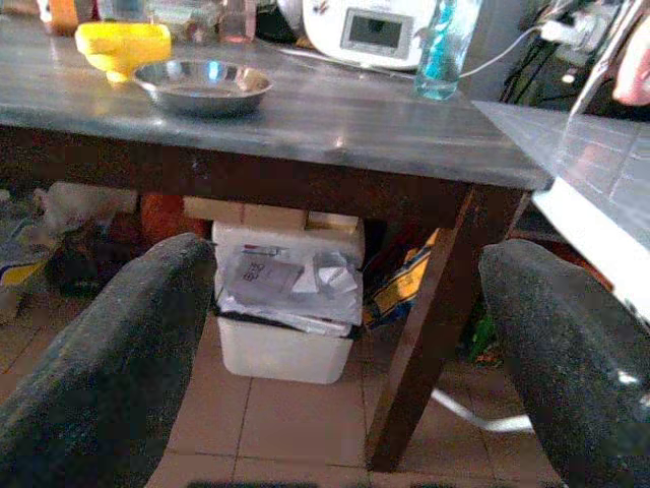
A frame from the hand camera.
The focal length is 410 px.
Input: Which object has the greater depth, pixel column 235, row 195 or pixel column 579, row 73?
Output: pixel column 579, row 73
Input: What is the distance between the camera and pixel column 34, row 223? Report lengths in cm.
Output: 101.5 cm
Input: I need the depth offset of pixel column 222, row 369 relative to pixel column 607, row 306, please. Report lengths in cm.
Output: 95.6 cm
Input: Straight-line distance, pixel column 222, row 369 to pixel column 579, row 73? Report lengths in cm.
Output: 99.8 cm
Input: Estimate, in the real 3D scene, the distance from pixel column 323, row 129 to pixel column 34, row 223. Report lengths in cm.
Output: 92.2 cm
